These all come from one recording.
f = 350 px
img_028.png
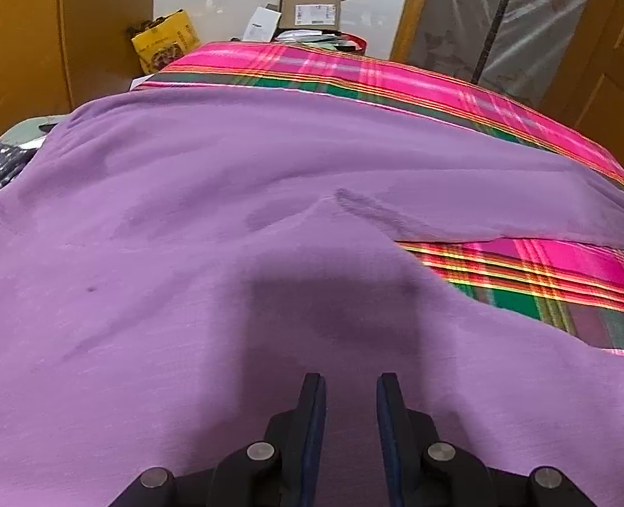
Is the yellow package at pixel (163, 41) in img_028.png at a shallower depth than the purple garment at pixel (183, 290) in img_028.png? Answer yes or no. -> No.
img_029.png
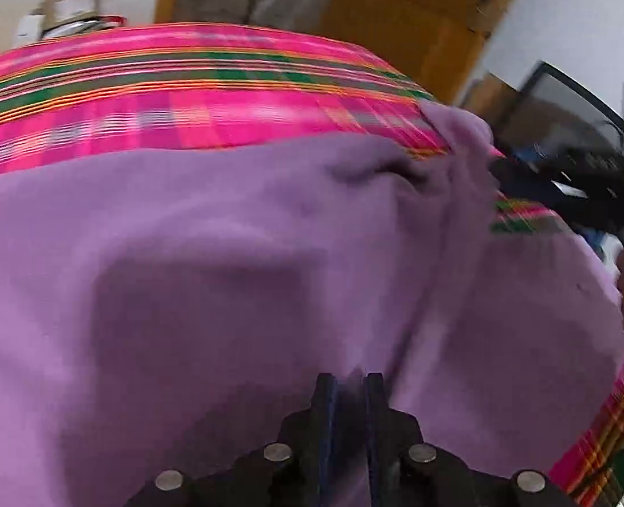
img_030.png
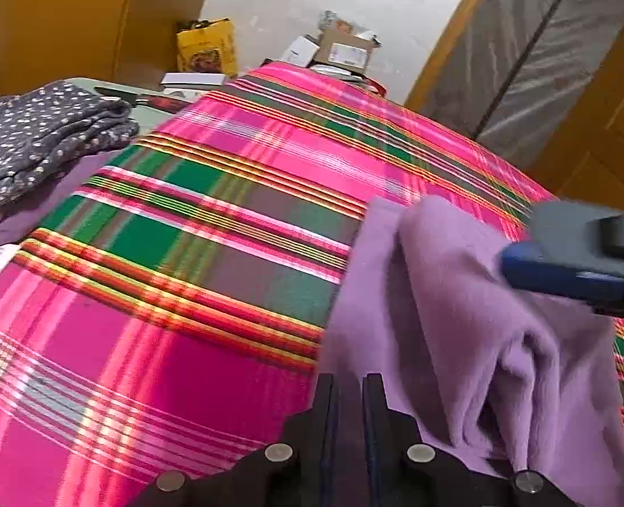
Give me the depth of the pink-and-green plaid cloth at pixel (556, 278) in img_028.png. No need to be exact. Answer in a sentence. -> The pink-and-green plaid cloth at pixel (556, 278) in img_028.png sits about 20 centimeters away.
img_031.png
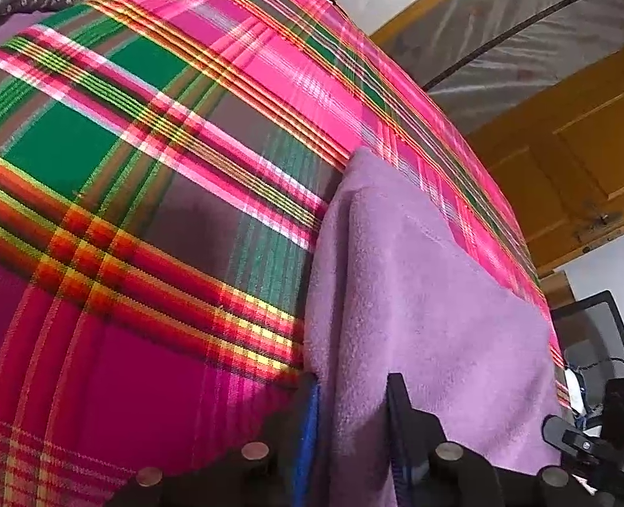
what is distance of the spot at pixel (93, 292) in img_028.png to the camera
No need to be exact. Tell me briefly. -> 14 centimeters, roughly.
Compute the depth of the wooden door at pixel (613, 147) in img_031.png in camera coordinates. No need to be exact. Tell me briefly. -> About 88 centimeters from the camera.
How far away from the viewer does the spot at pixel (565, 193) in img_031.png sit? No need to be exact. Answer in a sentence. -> I'd say 99 centimeters.
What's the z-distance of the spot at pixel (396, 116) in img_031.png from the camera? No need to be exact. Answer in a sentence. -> That's 36 centimeters.
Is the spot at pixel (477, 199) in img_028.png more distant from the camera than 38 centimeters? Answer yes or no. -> No.
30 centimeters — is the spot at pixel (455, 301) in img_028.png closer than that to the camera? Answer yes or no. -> Yes.
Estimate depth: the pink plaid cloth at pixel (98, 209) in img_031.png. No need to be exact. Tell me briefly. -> Maybe 10 centimeters.
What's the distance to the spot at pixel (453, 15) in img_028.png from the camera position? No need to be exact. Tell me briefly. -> Looks like 111 centimeters.
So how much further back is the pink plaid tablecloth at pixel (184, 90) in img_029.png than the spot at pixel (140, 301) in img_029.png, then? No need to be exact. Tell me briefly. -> Looks like 14 centimeters.
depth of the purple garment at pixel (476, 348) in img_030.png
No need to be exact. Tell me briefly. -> Approximately 15 centimeters.
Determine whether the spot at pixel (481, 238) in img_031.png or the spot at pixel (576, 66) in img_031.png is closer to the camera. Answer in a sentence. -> That's the spot at pixel (481, 238) in img_031.png.
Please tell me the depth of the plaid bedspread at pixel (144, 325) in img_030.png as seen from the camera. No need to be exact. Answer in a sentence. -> It's roughly 15 centimeters from the lens.
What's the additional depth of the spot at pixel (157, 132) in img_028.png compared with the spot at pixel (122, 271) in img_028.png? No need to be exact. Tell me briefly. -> Around 8 centimeters, I think.
